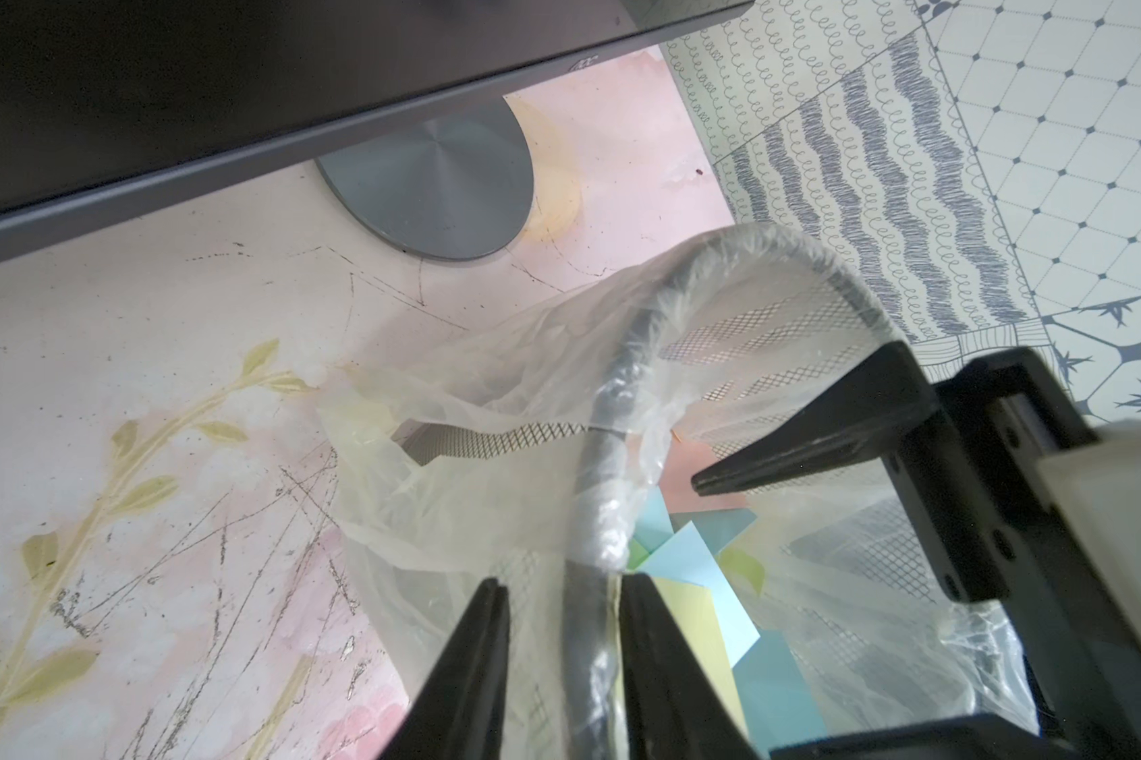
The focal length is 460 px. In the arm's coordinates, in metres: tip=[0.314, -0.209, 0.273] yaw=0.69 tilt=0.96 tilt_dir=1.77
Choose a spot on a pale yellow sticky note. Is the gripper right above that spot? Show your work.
Pale yellow sticky note: pixel (688, 601)
Where the gripper would land: (565, 602)
Offset right in the picture ≈ 0.106 m
Offset up in the picture ≈ -0.016 m
Picture right, in the arm's axes = (cos(yaw), sin(yaw)) = (cos(0.69), sin(0.69)) = (0.771, 0.637)
Picture up, in the arm's axes = (-sin(yaw), cos(yaw)) = (-0.637, 0.771)
Move = offset right × picture right + offset up × picture up = 0.106 × (0.771, 0.637) + (-0.016) × (-0.637, 0.771) = (0.092, 0.055) m
New position = tip + move = (0.314, -0.209) + (0.092, 0.055) = (0.406, -0.154) m
Distance to move = √(0.092² + 0.055²) = 0.107 m
Lined up (within 0.02 m)? 0.107 ≥ 0.02, so no
